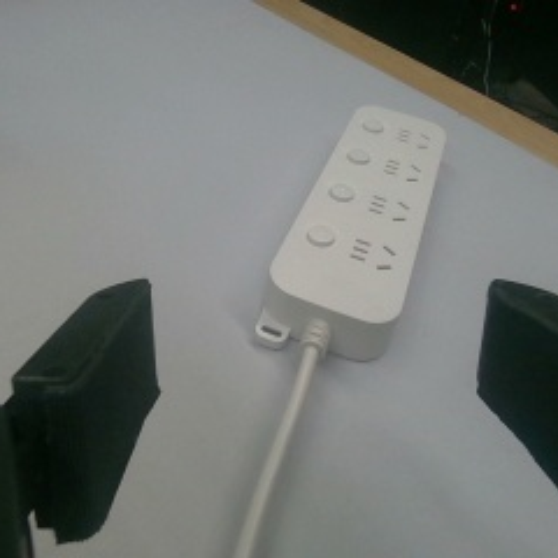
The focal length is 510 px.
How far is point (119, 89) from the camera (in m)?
0.408
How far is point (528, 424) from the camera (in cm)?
8.6
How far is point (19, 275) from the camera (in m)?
0.266
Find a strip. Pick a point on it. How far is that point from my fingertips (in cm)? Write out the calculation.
Where the fingertips would meet: pixel (301, 317), depth ≈ 11.2 cm
Strip: pixel (361, 235), depth ≈ 27.0 cm
Forward = object depth − fingertip depth = 27.0 − 11.2 = 15.8 cm
Right of the fingertips ≈ 4.5 cm
Down from the fingertips ≈ -3.2 cm
Total distance = √(forward² + right² + down²) = √(15.8² + 4.5² + (-3.2)²) = 16.7 cm
